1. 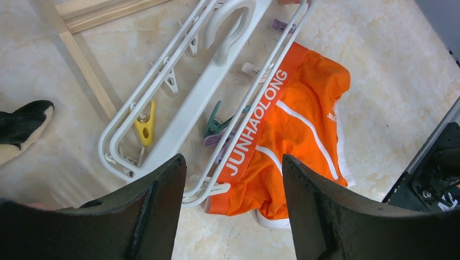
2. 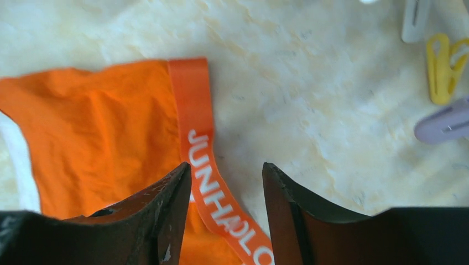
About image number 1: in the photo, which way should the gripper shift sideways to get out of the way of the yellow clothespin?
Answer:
Right.
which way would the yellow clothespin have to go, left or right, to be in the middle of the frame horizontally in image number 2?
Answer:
Left.
